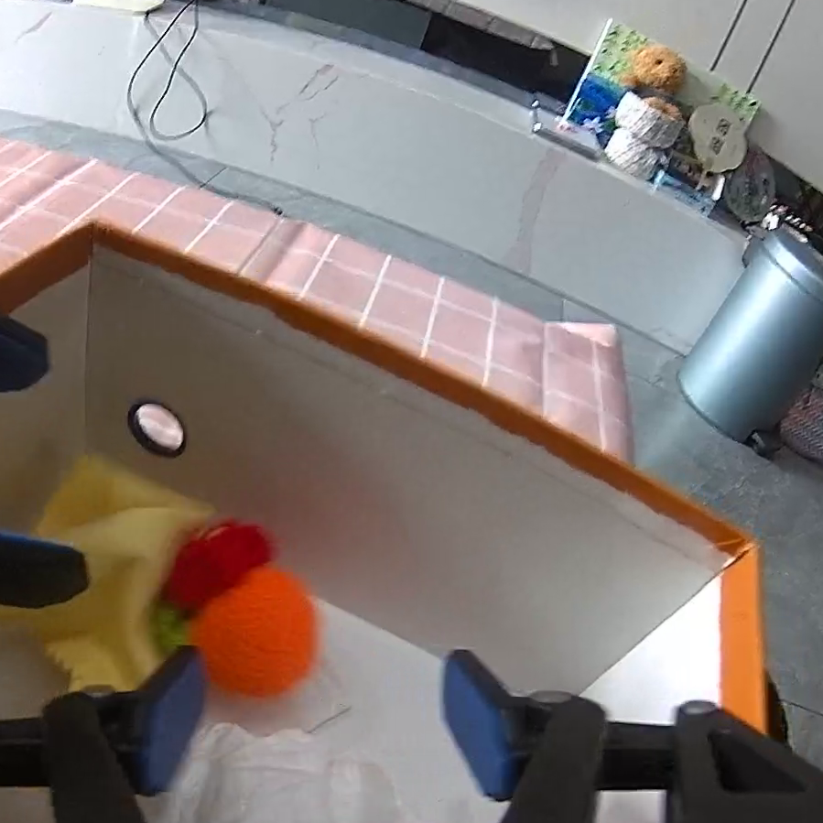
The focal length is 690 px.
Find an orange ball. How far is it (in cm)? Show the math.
Pixel: (253, 633)
Endpoints: (226, 591), (294, 685)
Apparent span = √((294 - 226)² + (685 - 591)²) = 116 px
Physical span ≈ 3.6 cm
Depth = focal length × physical span / apparent span = 690 × 3.6 / 116 = 21.4 cm
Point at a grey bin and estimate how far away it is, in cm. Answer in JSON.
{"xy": [792, 303], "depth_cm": 102.0}
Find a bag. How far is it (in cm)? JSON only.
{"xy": [817, 423], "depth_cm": 122.8}
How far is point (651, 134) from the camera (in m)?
1.157
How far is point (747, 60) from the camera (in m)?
1.075
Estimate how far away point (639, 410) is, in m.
1.189
